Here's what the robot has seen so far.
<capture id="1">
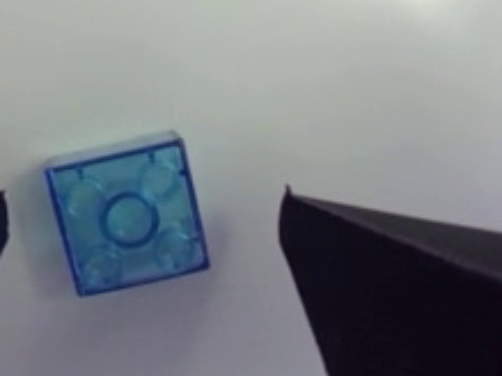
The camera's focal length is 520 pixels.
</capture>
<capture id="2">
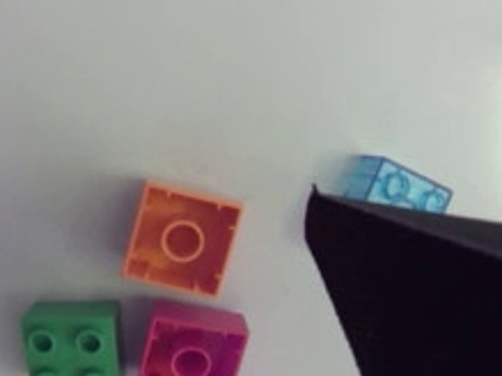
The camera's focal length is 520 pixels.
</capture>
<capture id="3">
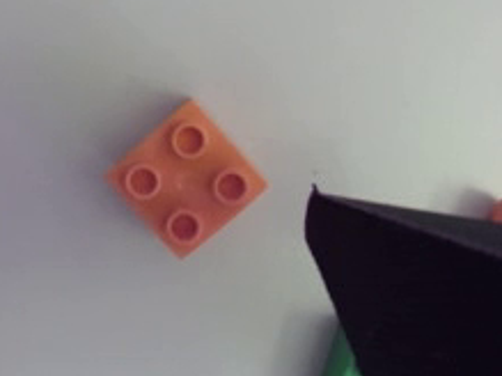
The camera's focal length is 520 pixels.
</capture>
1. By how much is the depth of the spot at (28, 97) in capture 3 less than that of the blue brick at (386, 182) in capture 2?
2.3 cm.
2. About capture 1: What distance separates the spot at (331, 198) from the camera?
14.4 cm.
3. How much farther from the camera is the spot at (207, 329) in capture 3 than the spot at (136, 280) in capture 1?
4.9 cm.
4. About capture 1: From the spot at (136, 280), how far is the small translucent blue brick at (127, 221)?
1.4 cm.
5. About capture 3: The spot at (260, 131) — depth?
15.4 cm.
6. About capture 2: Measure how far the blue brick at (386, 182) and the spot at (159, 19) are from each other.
9.6 cm.
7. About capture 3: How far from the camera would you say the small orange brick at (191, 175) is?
13.6 cm.
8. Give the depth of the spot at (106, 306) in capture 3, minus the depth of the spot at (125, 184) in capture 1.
5.0 cm.
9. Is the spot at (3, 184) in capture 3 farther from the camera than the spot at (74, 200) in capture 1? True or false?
True.
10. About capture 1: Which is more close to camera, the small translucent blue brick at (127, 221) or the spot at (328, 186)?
The small translucent blue brick at (127, 221).
